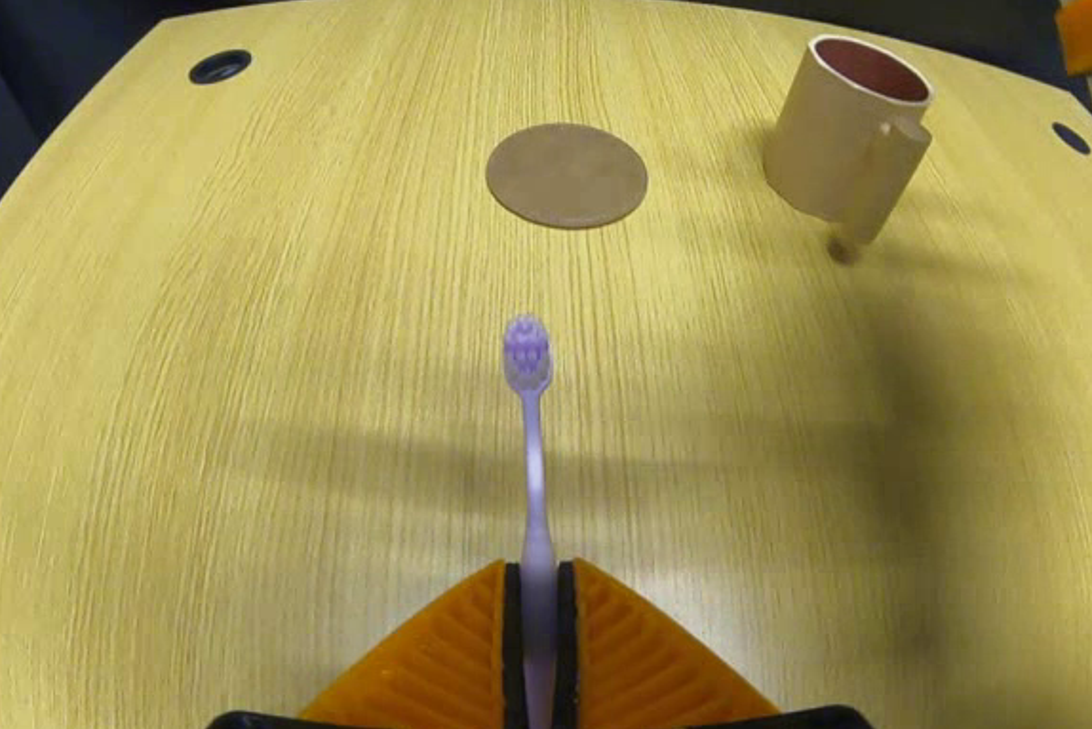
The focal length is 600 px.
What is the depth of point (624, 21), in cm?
46.2
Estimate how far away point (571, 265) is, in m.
0.28
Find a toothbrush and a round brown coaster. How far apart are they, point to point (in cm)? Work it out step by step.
Toothbrush: pixel (527, 339), depth ≈ 16.7 cm
Round brown coaster: pixel (562, 168), depth ≈ 31.7 cm
Gap across the image ≈ 10.1 cm
Depth gap = 31.7 − 16.7 = 15.0 cm
Straight-line distance = √(gap across the image² + depth gap²) = √(10.1² + 15.0²) = 18.1 cm
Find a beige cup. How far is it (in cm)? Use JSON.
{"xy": [841, 164], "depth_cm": 27.5}
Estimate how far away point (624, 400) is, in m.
0.23
